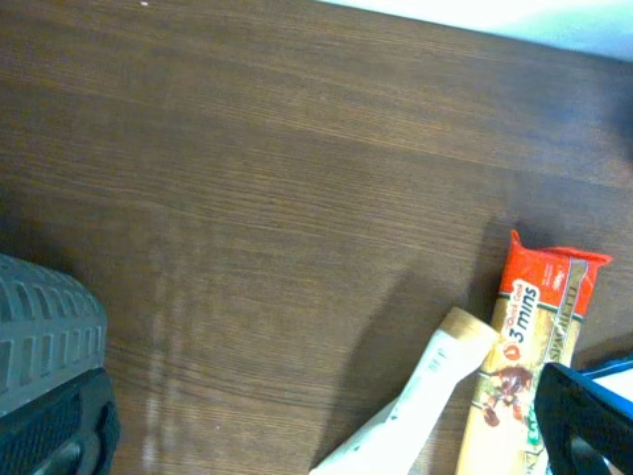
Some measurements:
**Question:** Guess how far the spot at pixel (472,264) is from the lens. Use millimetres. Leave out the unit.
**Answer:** 435

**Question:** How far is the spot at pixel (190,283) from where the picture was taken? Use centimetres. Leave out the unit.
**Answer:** 41.8

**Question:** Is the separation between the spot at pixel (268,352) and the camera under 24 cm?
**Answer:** nope

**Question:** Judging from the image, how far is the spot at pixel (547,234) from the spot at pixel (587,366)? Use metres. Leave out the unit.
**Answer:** 0.140

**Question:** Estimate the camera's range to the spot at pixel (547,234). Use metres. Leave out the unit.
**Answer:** 0.443

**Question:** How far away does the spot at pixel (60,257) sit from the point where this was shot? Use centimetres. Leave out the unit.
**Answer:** 41.5

